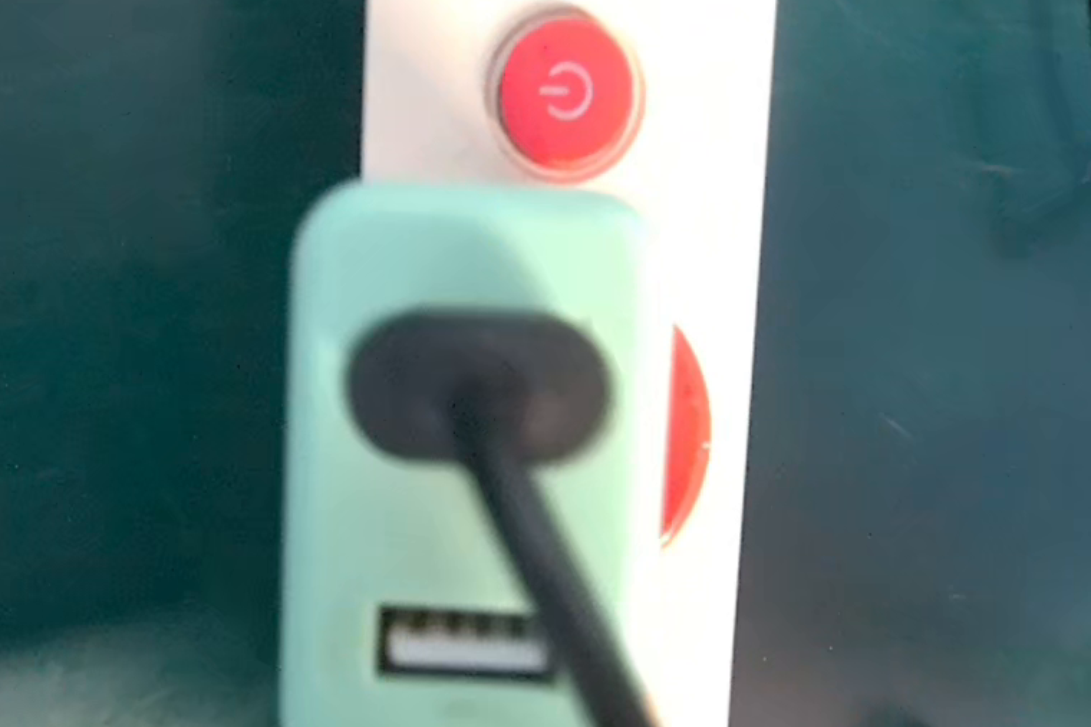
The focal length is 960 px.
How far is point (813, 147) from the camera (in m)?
0.195
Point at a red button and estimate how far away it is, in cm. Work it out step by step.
Location: (567, 78)
Edge pixels: (508, 45), (624, 147)
Size in pixels = √((624 − 508)² + (147 − 45)²) = 154 px
Real size ≈ 1.5 cm
Distance = focal length × real size ÷ size in pixels = 960 × 1.5 ÷ 154 = 9.4 cm
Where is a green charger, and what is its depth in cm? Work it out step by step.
Location: (434, 713)
Edge pixels: (285, 489), (659, 502)
Size in pixels = √((659 − 285)² + (502 − 489)²) = 374 px
Real size ≈ 2.7 cm
Distance = focal length × real size ÷ size in pixels = 960 × 2.7 ÷ 374 = 6.9 cm
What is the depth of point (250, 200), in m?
0.126
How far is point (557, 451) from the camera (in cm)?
6.8
